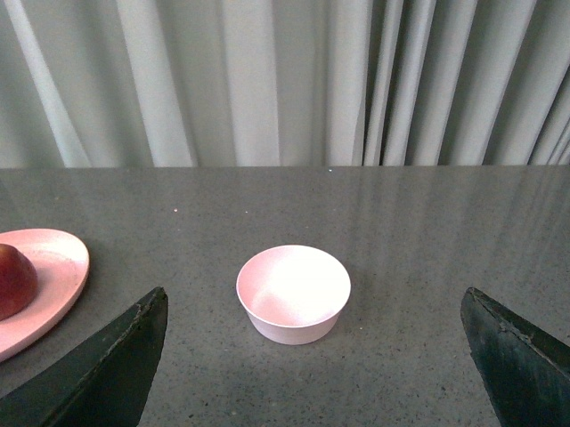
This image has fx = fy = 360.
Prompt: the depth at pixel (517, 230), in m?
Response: Maybe 0.530 m.

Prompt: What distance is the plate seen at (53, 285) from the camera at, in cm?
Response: Close to 42.5 cm.

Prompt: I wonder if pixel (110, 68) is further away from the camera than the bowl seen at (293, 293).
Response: Yes.

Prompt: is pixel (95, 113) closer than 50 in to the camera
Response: Yes.

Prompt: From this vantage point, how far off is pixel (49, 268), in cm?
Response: Somewhere near 45.1 cm.

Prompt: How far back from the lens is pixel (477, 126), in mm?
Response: Around 664 mm.

